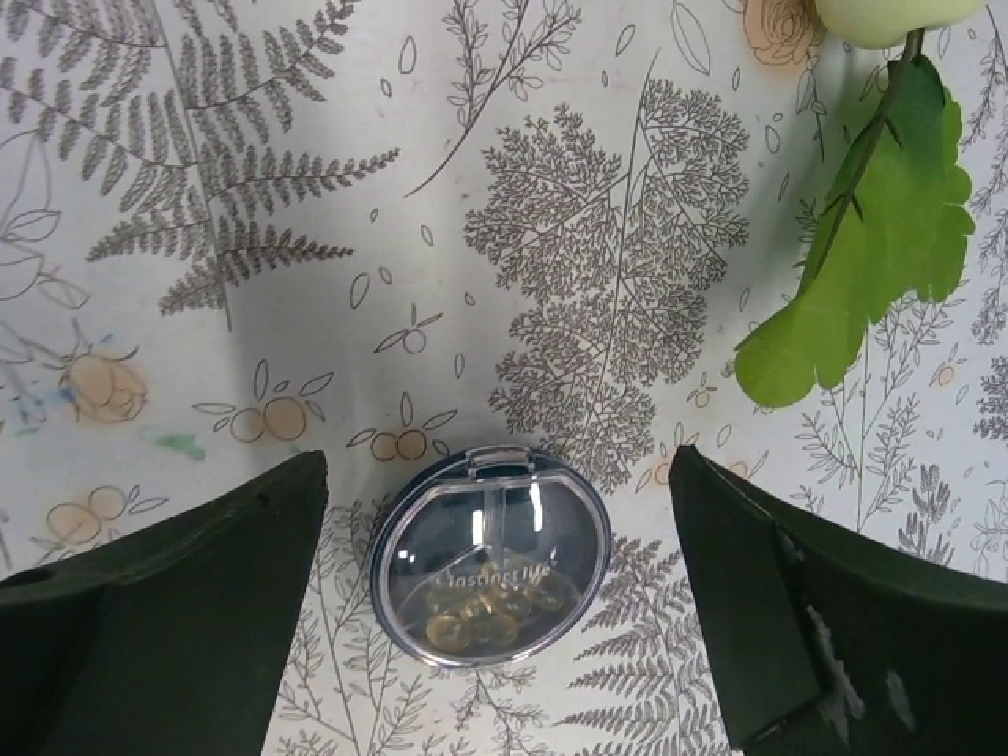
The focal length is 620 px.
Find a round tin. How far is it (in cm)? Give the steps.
Position in the image: (489, 558)
Endpoints: (369, 562), (608, 550)
Size in the image = √((608 - 369)² + (562 - 550)²) = 239 px
Actual size ≈ 7.5 cm
Distance from the camera = focal length × actual size / size in the image = 620 × 7.5 / 239 = 19.5 cm
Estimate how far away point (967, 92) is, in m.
0.202
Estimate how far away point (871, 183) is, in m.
0.163
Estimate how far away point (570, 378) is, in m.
0.192
